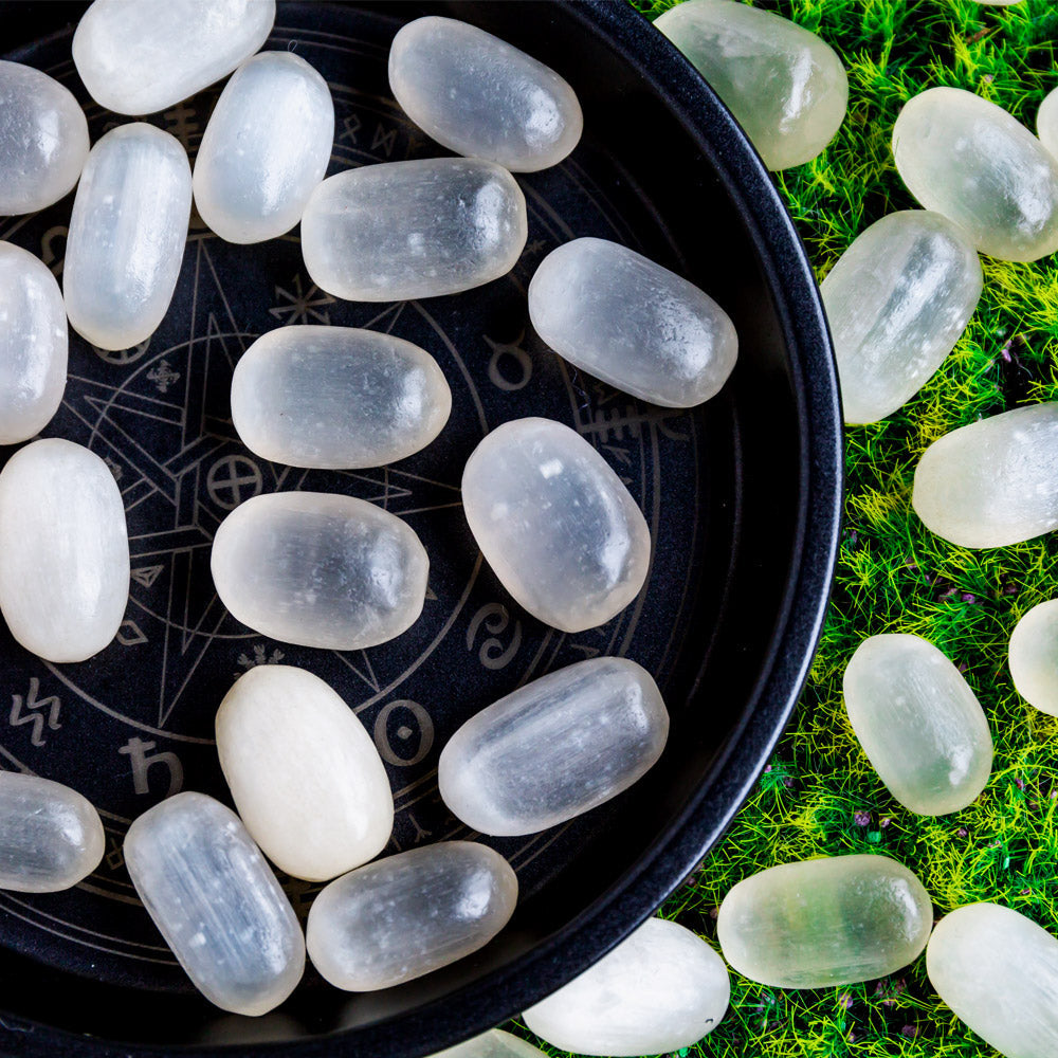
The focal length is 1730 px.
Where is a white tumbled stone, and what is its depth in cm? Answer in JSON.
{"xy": [338, 398], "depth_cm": 19.6}
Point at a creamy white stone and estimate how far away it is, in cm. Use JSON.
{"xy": [126, 236], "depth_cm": 19.6}
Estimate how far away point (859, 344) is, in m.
0.209
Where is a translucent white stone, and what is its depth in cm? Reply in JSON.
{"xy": [553, 748], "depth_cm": 19.6}
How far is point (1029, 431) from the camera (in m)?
0.210
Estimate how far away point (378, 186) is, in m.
0.200
